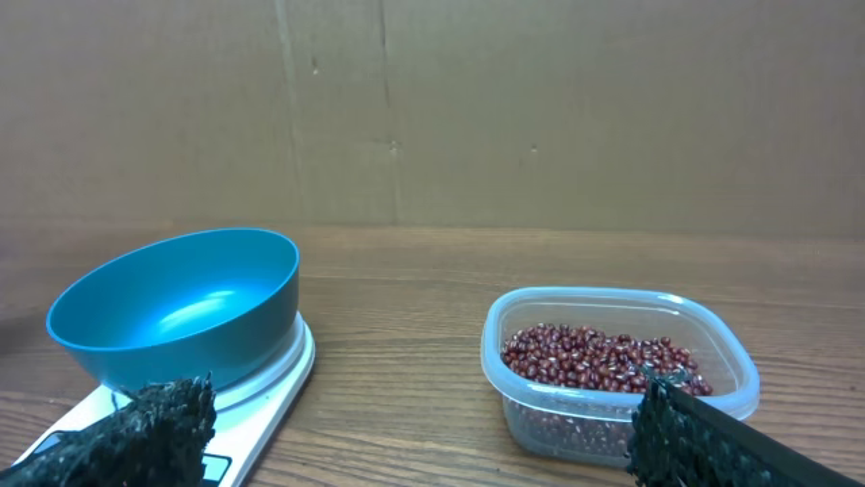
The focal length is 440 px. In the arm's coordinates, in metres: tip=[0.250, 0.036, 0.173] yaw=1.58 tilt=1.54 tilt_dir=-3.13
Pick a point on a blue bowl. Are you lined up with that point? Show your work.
Blue bowl: at (179, 313)
Going straight down, the gripper lands: below the picture
Offset right in the picture ≈ -0.228 m
Offset up in the picture ≈ 0.245 m
Picture right, in the arm's axes = (cos(yaw), sin(yaw)) = (cos(1.58), sin(1.58)) = (-0.009, 1.000)
Picture up, in the arm's axes = (-sin(yaw), cos(yaw)) = (-1.000, -0.009)
Move = offset right × picture right + offset up × picture up = -0.228 × (-0.009, 1.000) + 0.245 × (-1.000, -0.009) = (-0.243, -0.230) m
New position = tip + move = (0.250, 0.036) + (-0.243, -0.230) = (0.007, -0.194) m
Distance to move = √((-0.243)² + (-0.230)²) = 0.335 m
Lined up (within 0.02 m)? 0.335 ≥ 0.02, so no
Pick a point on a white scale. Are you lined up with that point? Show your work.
White scale: at (253, 403)
Going straight down, the gripper lands: below the picture
Offset right in the picture ≈ -0.136 m
Offset up in the picture ≈ 0.161 m
Picture right, in the arm's axes = (cos(yaw), sin(yaw)) = (cos(1.58), sin(1.58)) = (-0.009, 1.000)
Picture up, in the arm's axes = (-sin(yaw), cos(yaw)) = (-1.000, -0.009)
Move = offset right × picture right + offset up × picture up = -0.136 × (-0.009, 1.000) + 0.161 × (-1.000, -0.009) = (-0.160, -0.137) m
New position = tip + move = (0.250, 0.036) + (-0.160, -0.137) = (0.090, -0.101) m
Distance to move = √((-0.160)² + (-0.137)²) = 0.211 m
Lined up (within 0.02 m)? 0.211 ≥ 0.02, so no
